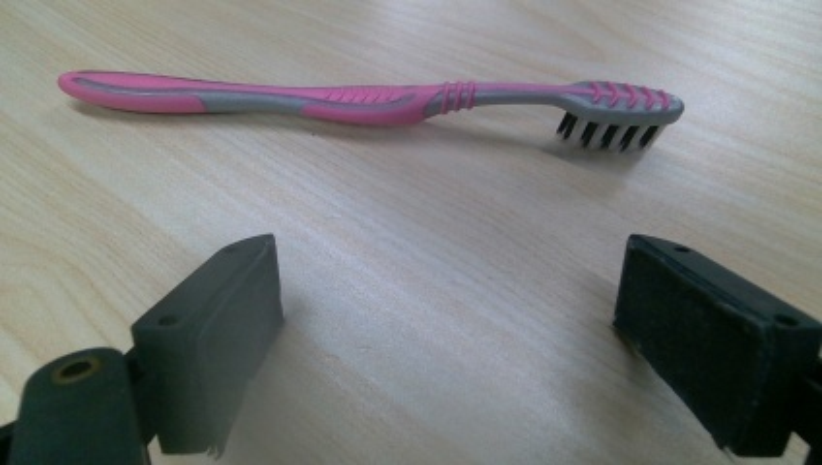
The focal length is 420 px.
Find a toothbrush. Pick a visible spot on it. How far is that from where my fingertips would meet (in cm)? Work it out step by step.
Where the fingertips would meet: pixel (443, 256), depth ≈ 11.2 cm
Toothbrush: pixel (369, 99), depth ≈ 12.4 cm
Ahead = object depth − fingertip depth = 12.4 − 11.2 = 1.2 cm
Right of the fingertips ≈ -2.1 cm
Down from the fingertips ≈ -4.5 cm
Total distance = √(ahead² + right² + down²) = √(1.2² + (-2.1)² + (-4.5)²) = 5.1 cm
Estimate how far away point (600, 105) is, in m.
0.11
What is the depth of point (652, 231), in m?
0.11
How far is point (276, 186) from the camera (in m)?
0.12
